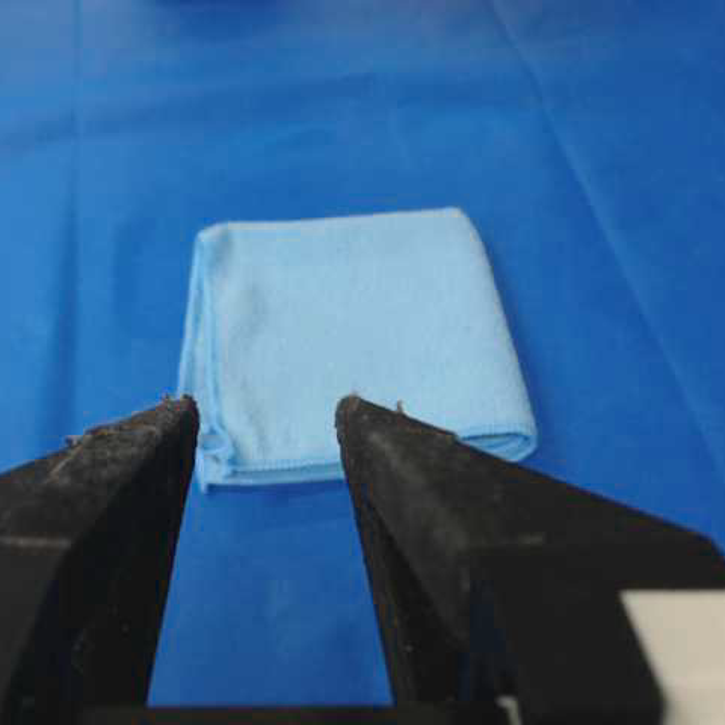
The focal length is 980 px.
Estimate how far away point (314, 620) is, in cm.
37.4
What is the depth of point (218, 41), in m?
0.65
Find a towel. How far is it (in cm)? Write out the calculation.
Location: (357, 342)
Endpoints: (181, 359), (511, 336)
Span in the image = √((511 − 181)² + (359 − 336)²) = 331 px
True span ≈ 15.1 cm
Depth = focal length × true span ÷ span in the image = 980 × 15.1 ÷ 331 = 44.7 cm
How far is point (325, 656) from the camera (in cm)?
36.4
